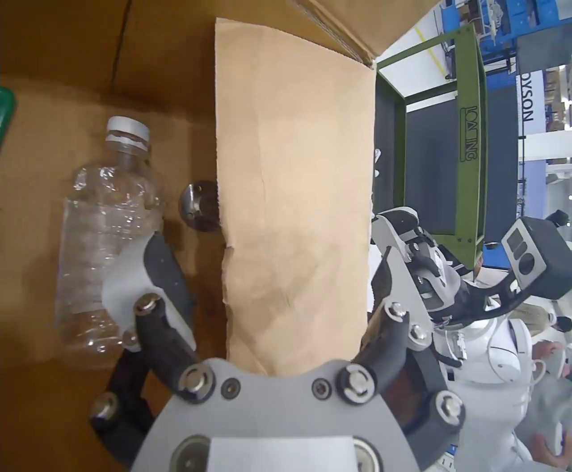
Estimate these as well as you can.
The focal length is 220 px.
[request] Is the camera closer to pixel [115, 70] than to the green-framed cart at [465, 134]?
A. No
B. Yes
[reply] B.
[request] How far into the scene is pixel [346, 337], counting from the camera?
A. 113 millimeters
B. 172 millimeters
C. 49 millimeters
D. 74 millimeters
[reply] B.
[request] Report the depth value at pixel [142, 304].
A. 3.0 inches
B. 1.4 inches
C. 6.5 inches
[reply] A.
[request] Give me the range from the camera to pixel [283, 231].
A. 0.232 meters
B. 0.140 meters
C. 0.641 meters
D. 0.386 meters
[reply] B.
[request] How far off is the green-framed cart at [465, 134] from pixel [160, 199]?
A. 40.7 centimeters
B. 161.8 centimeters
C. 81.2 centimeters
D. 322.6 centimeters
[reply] C.
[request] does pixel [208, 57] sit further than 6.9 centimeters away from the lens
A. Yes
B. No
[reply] A.
